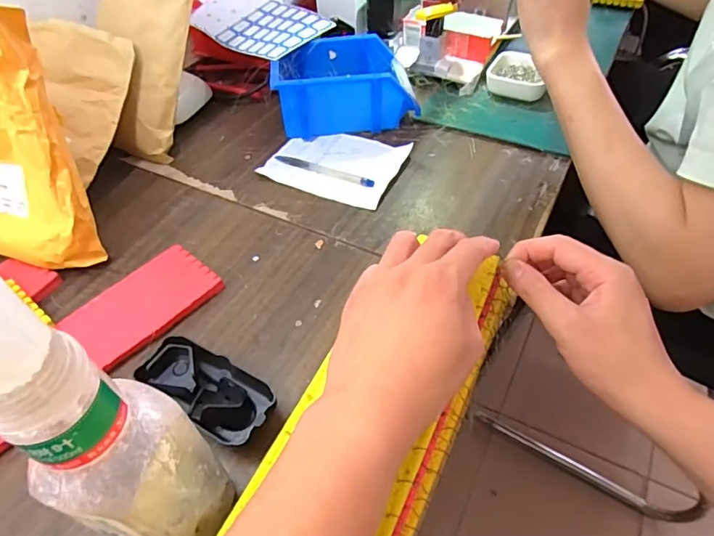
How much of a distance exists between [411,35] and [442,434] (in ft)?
1.944

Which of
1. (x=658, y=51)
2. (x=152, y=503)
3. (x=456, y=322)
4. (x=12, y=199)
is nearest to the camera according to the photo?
(x=152, y=503)

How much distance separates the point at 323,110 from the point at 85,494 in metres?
0.476

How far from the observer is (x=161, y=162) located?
58.3 centimetres

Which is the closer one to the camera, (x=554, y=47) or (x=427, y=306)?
(x=427, y=306)

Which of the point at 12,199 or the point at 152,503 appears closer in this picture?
the point at 152,503

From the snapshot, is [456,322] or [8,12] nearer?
[456,322]

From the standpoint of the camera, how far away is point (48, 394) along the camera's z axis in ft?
0.572

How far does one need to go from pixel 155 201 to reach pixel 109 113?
10.7 centimetres

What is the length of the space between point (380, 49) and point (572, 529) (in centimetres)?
92.8

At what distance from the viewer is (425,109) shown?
62.9 centimetres

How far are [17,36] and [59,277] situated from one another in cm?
21.7

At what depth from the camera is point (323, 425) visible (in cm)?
23.4

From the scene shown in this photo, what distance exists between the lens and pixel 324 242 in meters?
0.484

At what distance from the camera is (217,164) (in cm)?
57.8

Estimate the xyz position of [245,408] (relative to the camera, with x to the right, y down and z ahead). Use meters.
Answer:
(-0.085, 0.107, 0.366)

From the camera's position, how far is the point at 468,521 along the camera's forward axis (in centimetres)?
93.0

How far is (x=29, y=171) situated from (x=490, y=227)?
1.426 ft

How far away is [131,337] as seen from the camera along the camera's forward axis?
406 mm

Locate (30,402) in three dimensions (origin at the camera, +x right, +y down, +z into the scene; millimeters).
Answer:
(-116, 48, 170)

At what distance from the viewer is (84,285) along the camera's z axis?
467 mm

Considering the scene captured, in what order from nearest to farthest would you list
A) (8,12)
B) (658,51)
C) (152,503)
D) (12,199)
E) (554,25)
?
(152,503), (8,12), (12,199), (554,25), (658,51)

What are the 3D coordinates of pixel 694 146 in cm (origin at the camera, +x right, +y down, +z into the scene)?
(29.2, -10.5, 41.5)
